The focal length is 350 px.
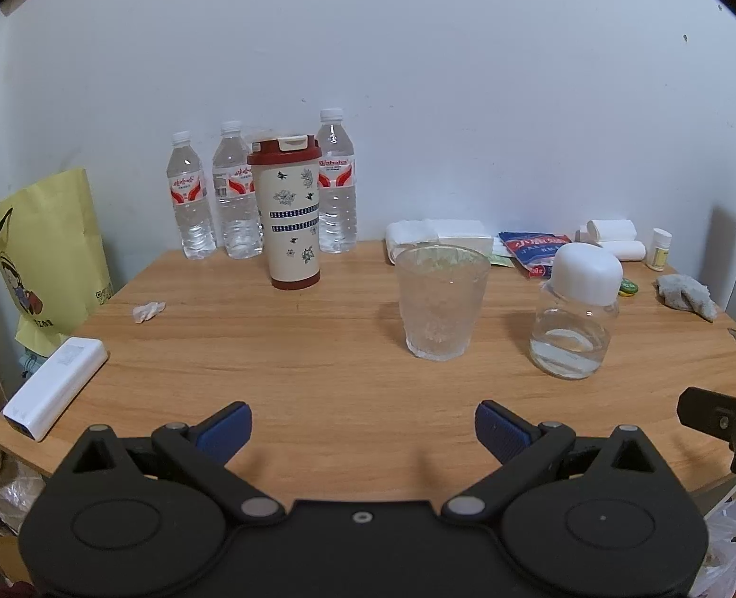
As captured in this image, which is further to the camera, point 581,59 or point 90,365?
point 581,59

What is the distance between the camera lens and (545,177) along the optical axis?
0.527m

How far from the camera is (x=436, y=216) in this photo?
577 mm

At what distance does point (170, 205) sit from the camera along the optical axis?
584mm

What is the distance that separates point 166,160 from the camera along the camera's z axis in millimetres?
541

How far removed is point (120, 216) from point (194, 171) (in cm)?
25.7

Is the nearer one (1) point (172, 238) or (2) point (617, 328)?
(2) point (617, 328)

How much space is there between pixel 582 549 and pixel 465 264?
295 mm

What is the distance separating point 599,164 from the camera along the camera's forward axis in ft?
1.647

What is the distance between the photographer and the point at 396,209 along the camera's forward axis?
576 millimetres

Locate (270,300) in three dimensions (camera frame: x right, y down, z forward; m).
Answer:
(-0.121, 0.002, 0.431)

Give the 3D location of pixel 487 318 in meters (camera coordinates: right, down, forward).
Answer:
(0.132, 0.020, 0.377)

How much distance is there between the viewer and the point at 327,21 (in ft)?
1.394

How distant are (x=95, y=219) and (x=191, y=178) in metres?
0.191

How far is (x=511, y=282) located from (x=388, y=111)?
1.044ft

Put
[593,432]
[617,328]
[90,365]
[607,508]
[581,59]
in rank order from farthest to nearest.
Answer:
[581,59] > [617,328] > [90,365] > [593,432] > [607,508]

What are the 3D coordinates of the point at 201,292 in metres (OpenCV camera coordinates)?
(-0.233, -0.011, 0.459)

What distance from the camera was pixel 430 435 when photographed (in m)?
0.243

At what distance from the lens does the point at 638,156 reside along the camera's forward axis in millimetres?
482

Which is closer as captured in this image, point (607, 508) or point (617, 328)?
point (607, 508)

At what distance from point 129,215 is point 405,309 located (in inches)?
24.62

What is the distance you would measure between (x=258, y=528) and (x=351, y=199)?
1.708ft

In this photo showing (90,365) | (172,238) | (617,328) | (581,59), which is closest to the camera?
(90,365)
